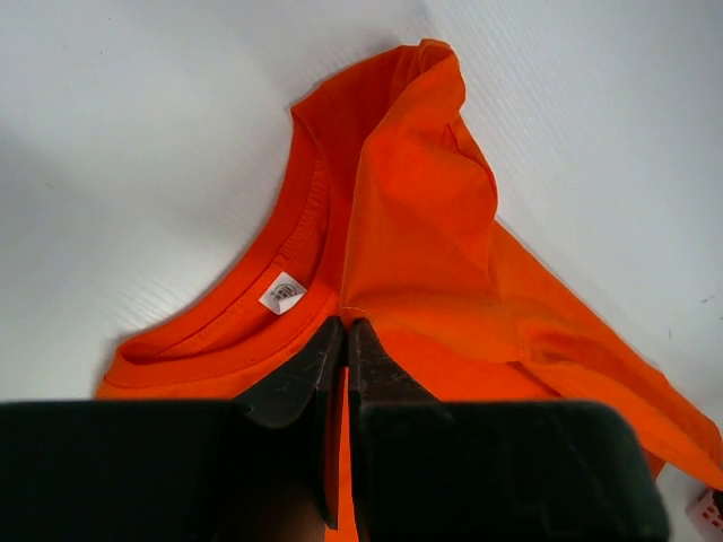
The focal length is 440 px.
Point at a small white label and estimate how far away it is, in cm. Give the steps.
Position in the image: (282, 294)
Opposite edges: (270, 309), (295, 280)
Size in pixels = √((295 - 270)² + (309 - 280)²) = 38 px
True size ≈ 2.5 cm
Depth = focal length · true size / size in pixels = 440 · 2.5 / 38 = 28.9 cm
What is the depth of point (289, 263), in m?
0.286
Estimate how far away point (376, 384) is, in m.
0.087
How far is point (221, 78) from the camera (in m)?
0.238
